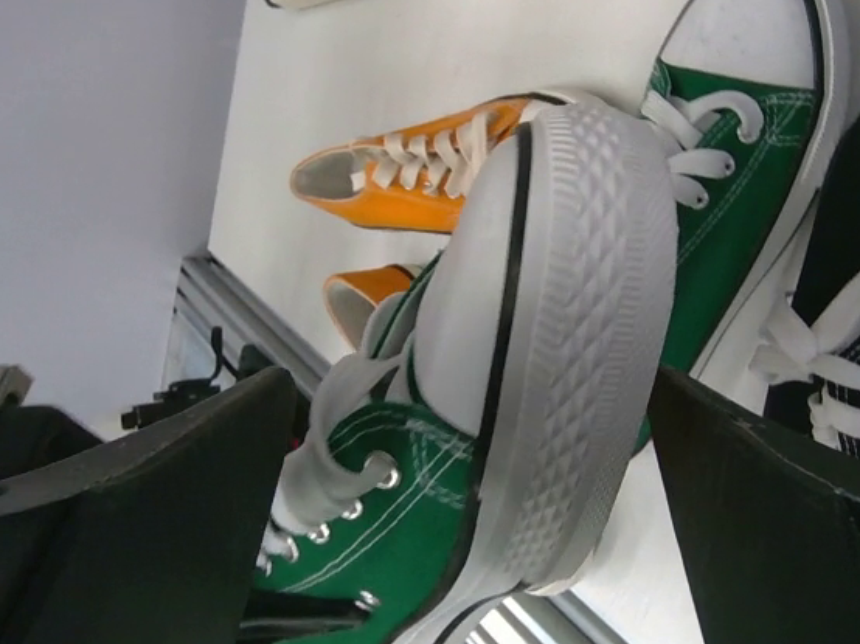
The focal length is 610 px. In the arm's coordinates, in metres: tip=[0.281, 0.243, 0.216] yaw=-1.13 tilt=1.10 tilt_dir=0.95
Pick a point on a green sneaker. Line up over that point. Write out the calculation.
Green sneaker: pixel (450, 481)
Where the gripper would land: (468, 376)
Error right in the image ≈ 0.006 m (measured parallel to the ground, though from here the point appears left of the landing spot)
Error up in the image ≈ -0.023 m
Image right, in the arm's axes = (cos(yaw), sin(yaw)) = (cos(-1.13), sin(-1.13)) = (0.427, -0.904)
Image up, in the arm's axes = (-sin(yaw), cos(yaw)) = (0.904, 0.427)
Move = error right × image right + error up × image up = 0.006 × (0.427, -0.904) + (-0.023) × (0.904, 0.427) = (-0.018, -0.015) m
Target = tip + move = (0.281, 0.243) + (-0.018, -0.015) = (0.263, 0.228) m
Length of the move = √((-0.018)² + (-0.015)²) = 0.023 m
Lined up already (within 0.02 m)? 0.023 ≥ 0.02, so no
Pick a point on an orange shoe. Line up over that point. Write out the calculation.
Orange shoe: pixel (407, 179)
Where the gripper would land: (468, 376)
Error right in the image ≈ -0.186 m
Error up in the image ≈ 0.096 m
Image right, in the arm's axes = (cos(yaw), sin(yaw)) = (cos(-1.13), sin(-1.13)) = (0.427, -0.904)
Image up, in the arm's axes = (-sin(yaw), cos(yaw)) = (0.904, 0.427)
Move = error right × image right + error up × image up = -0.186 × (0.427, -0.904) + 0.096 × (0.904, 0.427) = (0.007, 0.209) m
Target = tip + move = (0.281, 0.243) + (0.007, 0.209) = (0.288, 0.452) m
Length of the move = √(0.007² + 0.209²) = 0.209 m
Lined up already (within 0.02 m)? 0.209 ≥ 0.02, so no
